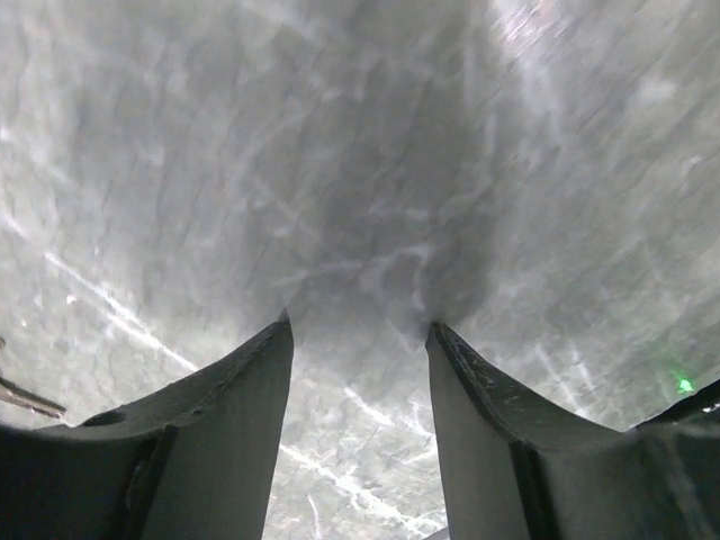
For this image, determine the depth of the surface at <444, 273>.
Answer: 0.135 meters
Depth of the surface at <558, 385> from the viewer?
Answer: 0.165 meters
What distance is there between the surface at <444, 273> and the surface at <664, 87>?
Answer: 0.067 meters
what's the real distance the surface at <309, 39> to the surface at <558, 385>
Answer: 0.135 meters
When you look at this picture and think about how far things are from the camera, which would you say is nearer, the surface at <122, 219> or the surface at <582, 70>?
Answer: The surface at <582, 70>
